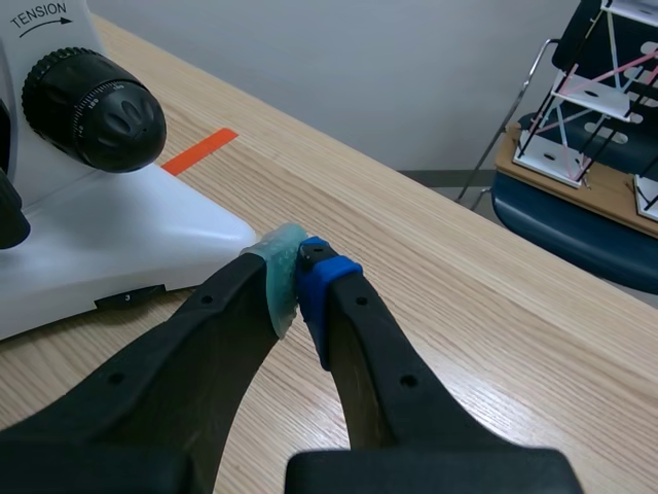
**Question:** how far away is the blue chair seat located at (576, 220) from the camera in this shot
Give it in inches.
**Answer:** 38.6 inches

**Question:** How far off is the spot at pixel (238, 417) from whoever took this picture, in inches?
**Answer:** 9.7 inches

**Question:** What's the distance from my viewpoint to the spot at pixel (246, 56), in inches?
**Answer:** 39.8 inches

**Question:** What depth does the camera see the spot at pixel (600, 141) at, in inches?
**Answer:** 41.9 inches

